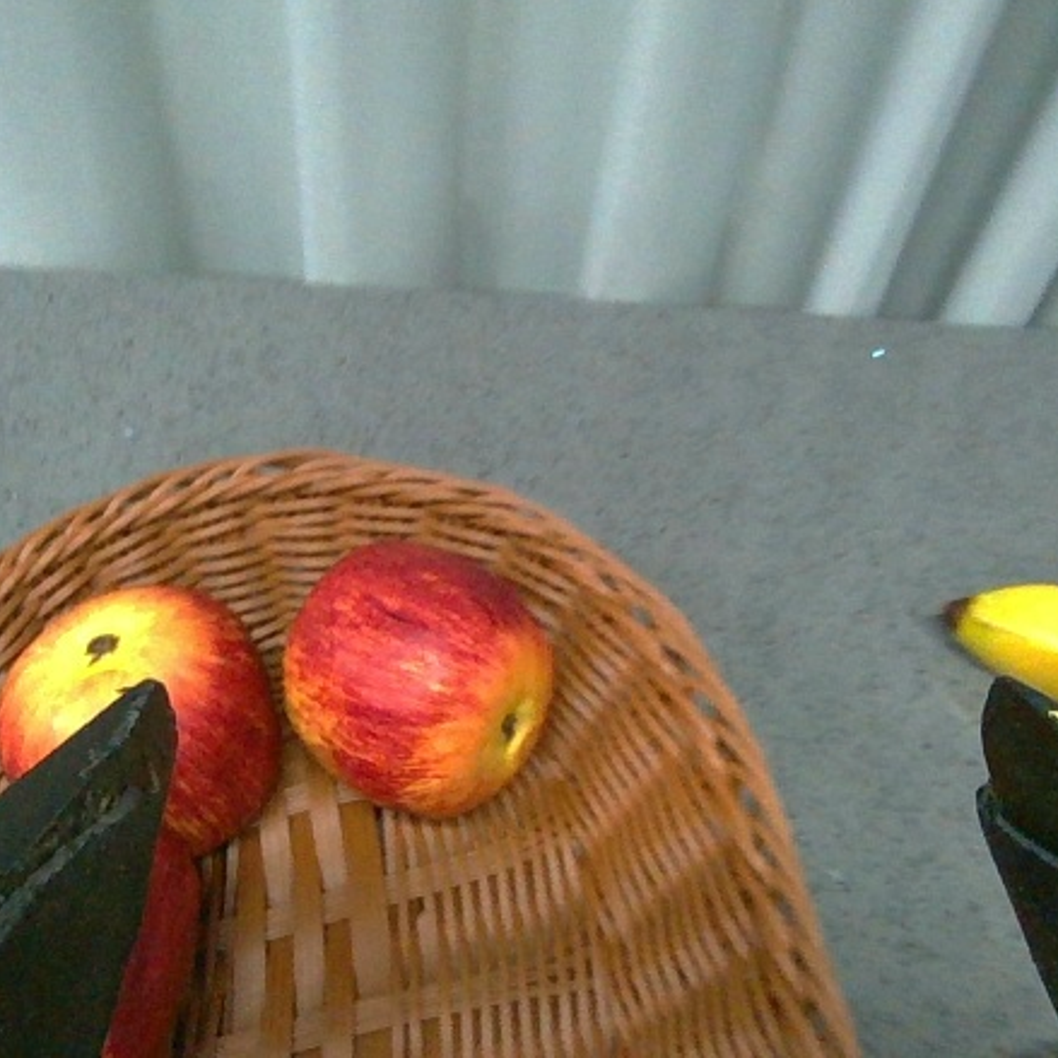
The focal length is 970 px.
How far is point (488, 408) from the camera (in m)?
0.429
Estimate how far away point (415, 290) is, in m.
0.497
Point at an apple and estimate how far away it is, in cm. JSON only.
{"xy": [415, 649], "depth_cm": 24.4}
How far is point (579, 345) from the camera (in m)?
0.469
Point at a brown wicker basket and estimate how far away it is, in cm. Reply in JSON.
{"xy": [618, 907], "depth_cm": 25.6}
